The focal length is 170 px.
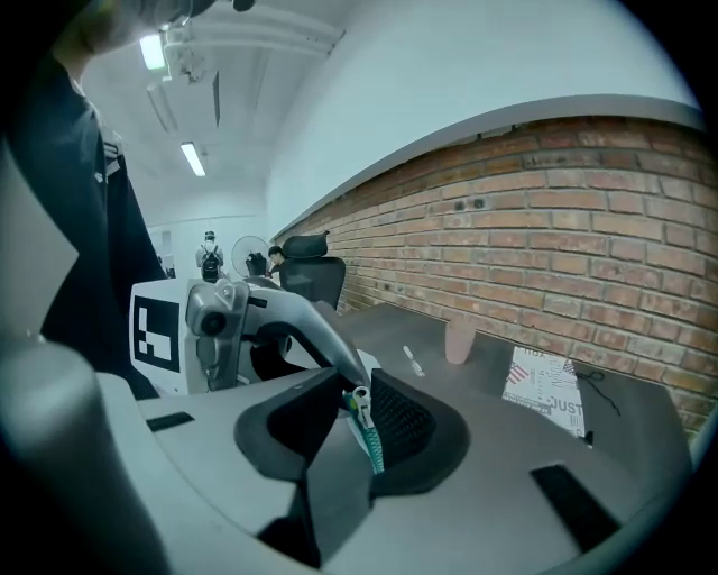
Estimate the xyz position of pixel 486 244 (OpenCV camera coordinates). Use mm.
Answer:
(421, -130, 470)

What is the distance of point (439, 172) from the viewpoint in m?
0.550

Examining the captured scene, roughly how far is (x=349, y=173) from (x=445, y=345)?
89.7 centimetres

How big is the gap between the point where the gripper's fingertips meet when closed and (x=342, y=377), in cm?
2.2

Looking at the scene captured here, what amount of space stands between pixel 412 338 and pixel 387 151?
723mm

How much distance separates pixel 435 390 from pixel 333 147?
4.194ft

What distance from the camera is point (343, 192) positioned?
1026 mm

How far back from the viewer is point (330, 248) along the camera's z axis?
142.4 centimetres

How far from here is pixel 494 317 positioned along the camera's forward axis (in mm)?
475

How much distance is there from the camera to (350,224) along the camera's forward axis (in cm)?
111.1

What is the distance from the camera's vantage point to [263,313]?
0.123m

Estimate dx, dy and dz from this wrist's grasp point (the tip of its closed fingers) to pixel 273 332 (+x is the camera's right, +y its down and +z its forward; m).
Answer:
(-0.061, -0.013, 0.019)

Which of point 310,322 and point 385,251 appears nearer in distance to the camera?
point 310,322

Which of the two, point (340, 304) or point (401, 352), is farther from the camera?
point (340, 304)

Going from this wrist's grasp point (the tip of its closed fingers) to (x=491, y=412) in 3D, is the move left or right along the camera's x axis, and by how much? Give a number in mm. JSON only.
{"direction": "right", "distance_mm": 264}

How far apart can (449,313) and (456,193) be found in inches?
18.01

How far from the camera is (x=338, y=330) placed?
0.413 ft

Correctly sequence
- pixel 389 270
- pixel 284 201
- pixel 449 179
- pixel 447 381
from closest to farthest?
1. pixel 447 381
2. pixel 449 179
3. pixel 389 270
4. pixel 284 201

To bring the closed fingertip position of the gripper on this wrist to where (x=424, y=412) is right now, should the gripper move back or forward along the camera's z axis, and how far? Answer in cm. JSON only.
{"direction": "back", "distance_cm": 6.0}

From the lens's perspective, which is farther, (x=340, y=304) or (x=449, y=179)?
(x=340, y=304)

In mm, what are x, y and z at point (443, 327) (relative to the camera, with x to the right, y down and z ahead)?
(326, 165, 592)

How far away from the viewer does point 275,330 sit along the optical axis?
125 millimetres

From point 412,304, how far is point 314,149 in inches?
53.42

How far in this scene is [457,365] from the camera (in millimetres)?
381

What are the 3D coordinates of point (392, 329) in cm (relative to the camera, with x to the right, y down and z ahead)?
(12.8, 17.2, 61.6)

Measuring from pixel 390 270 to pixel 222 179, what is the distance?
417.3 centimetres

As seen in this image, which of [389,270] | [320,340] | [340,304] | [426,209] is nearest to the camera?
[320,340]
